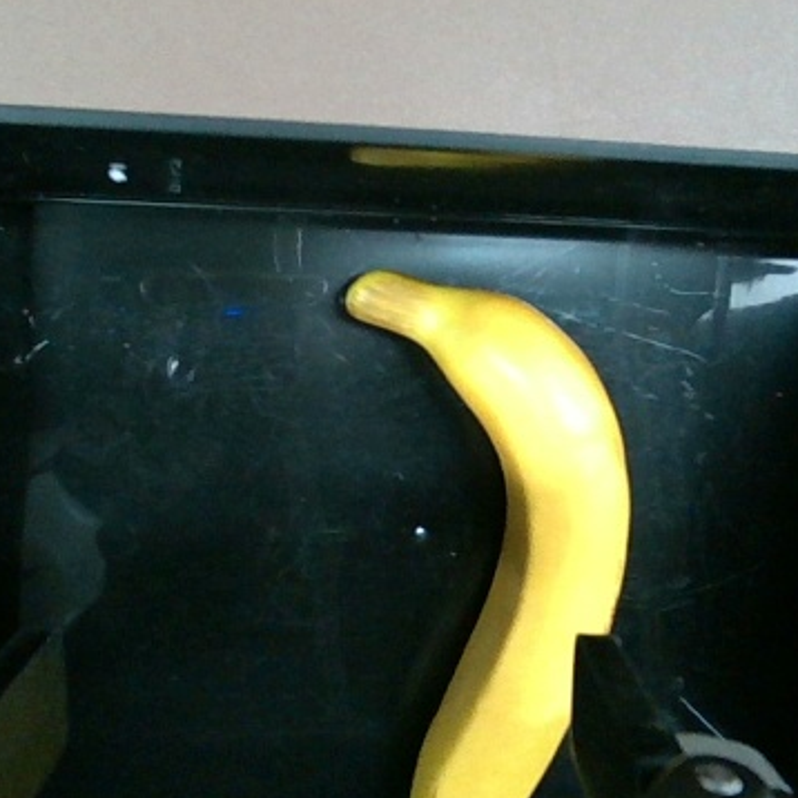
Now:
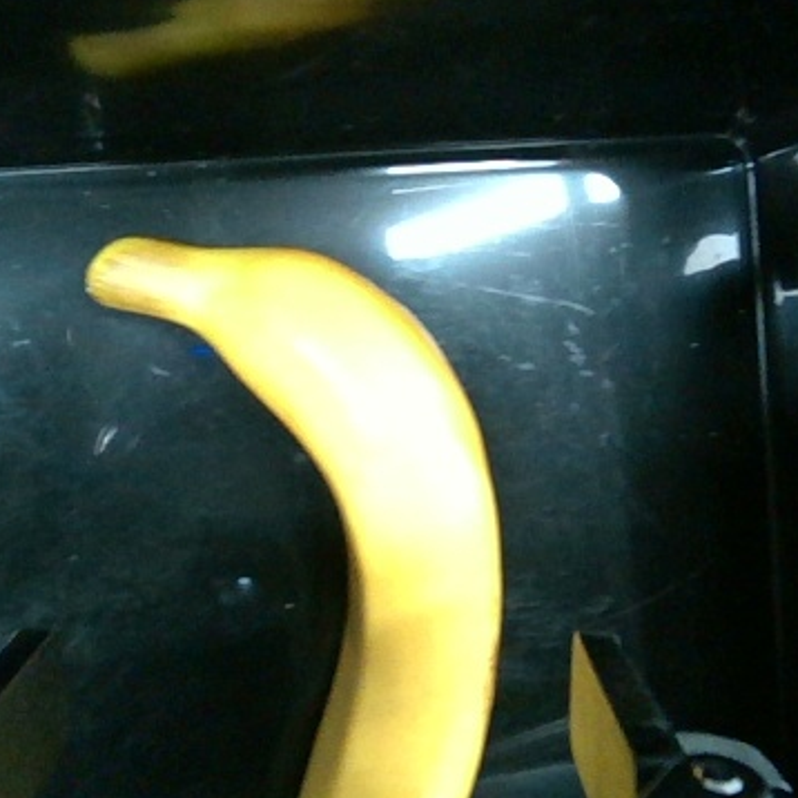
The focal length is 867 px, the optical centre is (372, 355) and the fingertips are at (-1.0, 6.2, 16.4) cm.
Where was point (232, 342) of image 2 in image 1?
[454, 359]
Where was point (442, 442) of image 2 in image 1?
[600, 452]
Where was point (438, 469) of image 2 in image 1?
[595, 471]
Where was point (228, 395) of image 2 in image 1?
[430, 393]
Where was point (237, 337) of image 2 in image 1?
[458, 356]
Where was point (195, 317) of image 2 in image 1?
[426, 337]
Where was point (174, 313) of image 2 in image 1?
[411, 331]
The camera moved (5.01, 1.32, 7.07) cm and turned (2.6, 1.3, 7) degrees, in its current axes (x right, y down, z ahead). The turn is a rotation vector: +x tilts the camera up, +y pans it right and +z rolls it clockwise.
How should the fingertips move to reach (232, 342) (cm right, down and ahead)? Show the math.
Same point in image 1: (454, 359)
Lens distortion: small
With the camera's turn undone = (454, 359) rotated by (-2.6, -1.3, -7) degrees = (437, 389)
Shift in x = 437 - 232 = 205 px
Pixels from centre = 437 - 372 = 65 px
Depth = (focal length · move right - pixels from centre · move ahead) / shift = (867 · 5.01 - 65 · 7.07) / 205 = (4343.67 - 459.55) / 205 = 3884.12 / 205 = 18.9 cm
Right of the camera = (x - centre x) · depth / focal length = (232 - 372) · 18.9 / 867 = -3.1 cm
Down from the camera = (y - centre y) · depth / focal length = (342 - 355) · 18.9 / 867 = -0.3 cm
From the fingertips = (right, down, depth) - fingertips = (-3.1, -0.3, 18.9) - (-1.0, 6.2, 16.4) = (-2.1, -6.5, 2.5) cm
Would closing now pinch that exact spot? no
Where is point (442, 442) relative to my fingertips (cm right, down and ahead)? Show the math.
Same point in image 1: (600, 452)
Lens distortion: small
With the camera's turn undone = (600, 452) rotated by (-2.6, -1.3, -7) degrees = (593, 464)
Shift in x = 593 - 442 = 151 px
Pixels from centre = 593 - 372 = 221 px
Depth = (focal length · move right - pixels from centre · move ahead) / shift = (867 · 5.01 - 221 · 7.07) / 151 = (4343.67 - 1562.47) / 151 = 2781.2 / 151 = 18.4 cm
Right of the camera = (x - centre x) · depth / focal length = (442 - 372) · 18.4 / 867 = 1.5 cm
Down from the camera = (y - centre y) · depth / focal length = (442 - 355) · 18.4 / 867 = 1.8 cm
From the fingertips = (right, down, depth) - fingertips = (1.5, 1.8, 18.4) - (-1.0, 6.2, 16.4) = (2.5, -4.4, 2.0) cm
Would closing now pinch that exact spot? no
